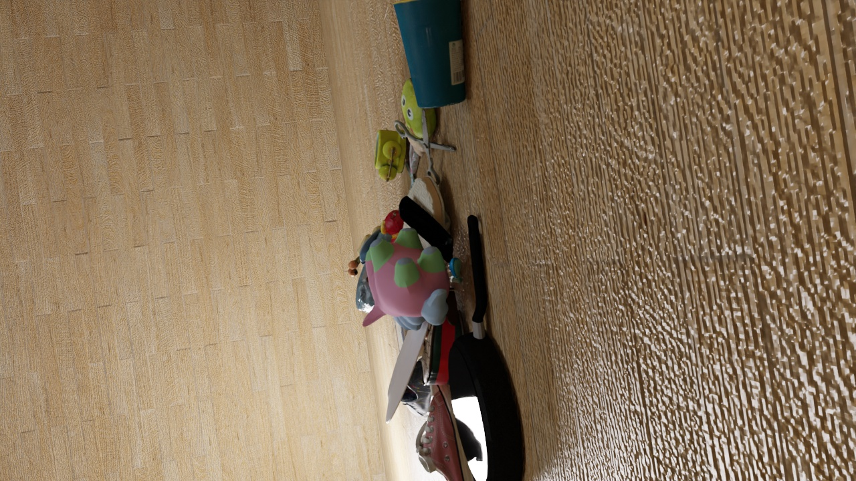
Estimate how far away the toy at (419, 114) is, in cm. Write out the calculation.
Edges: (406, 79), (423, 138)
True size ≈ 9.2 cm
Apparent size = √((423 - 406)² + (138 - 79)²) = 61 px
Focal length ≈ 610 px
Distance from the camera = focal length × true size / apparent size = 610 × 9.2 / 61 = 92.0 cm
